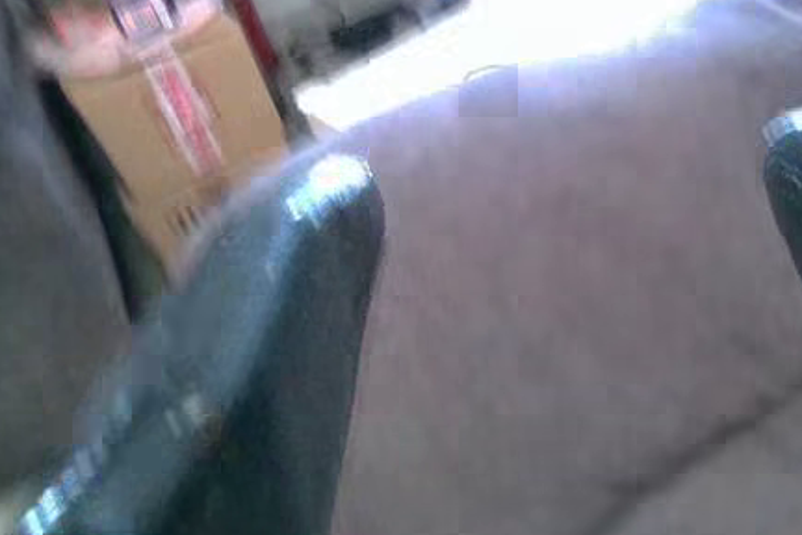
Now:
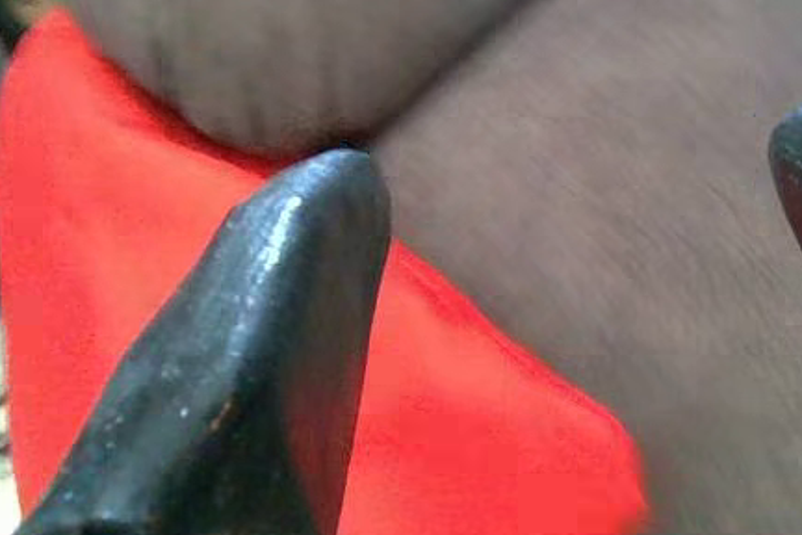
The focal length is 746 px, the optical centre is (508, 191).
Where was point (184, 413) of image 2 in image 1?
on the gripper
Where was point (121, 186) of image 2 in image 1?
out of view
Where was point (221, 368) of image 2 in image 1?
on the gripper
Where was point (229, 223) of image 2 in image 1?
on the gripper
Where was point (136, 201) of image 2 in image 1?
out of view
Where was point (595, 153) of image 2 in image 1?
out of view
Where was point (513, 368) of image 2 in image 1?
out of view
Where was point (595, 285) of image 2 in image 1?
out of view
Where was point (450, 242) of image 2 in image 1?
out of view
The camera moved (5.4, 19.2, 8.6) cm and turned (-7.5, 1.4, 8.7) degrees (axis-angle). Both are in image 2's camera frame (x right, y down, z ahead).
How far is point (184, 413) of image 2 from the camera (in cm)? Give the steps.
Same point in image 1: it moves with the camera, so can't triangulate
Estimated depth ~ 5.8 cm
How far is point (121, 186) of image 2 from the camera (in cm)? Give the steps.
Same point in image 1: out of view, so can't triangulate
Estimated depth ~ 26.4 cm
